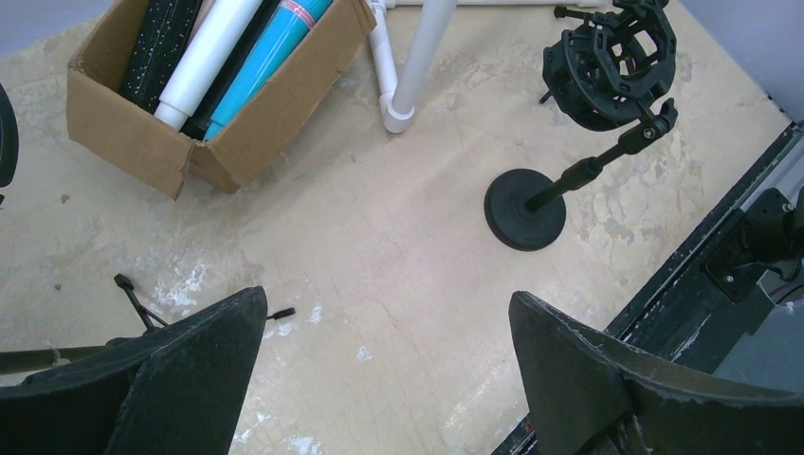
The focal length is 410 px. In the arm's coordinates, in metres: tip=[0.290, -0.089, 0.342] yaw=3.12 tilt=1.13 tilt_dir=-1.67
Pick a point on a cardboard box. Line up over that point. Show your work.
Cardboard box: at (110, 125)
Spot straight below the gripper: (352, 332)
Error right in the picture ~ -0.222 m
Error up in the picture ~ 0.166 m
Picture right, in the arm's axes = (cos(yaw), sin(yaw)) = (cos(3.12), sin(3.12)) = (-1.000, 0.022)
Picture up, in the arm's axes = (-sin(yaw), cos(yaw)) = (-0.022, -1.000)
Move = error right * picture right + error up * picture up = -0.222 * (-1.000, 0.022) + 0.166 * (-0.022, -1.000) = (0.218, -0.171) m
Goal = tip + move = (0.290, -0.089) + (0.218, -0.171) = (0.508, -0.260) m
Distance to move = sqrt(0.218**2 + (-0.171)**2) = 0.277 m
Lined up before the move (within 0.02 m)? 0.277 >= 0.02, so no
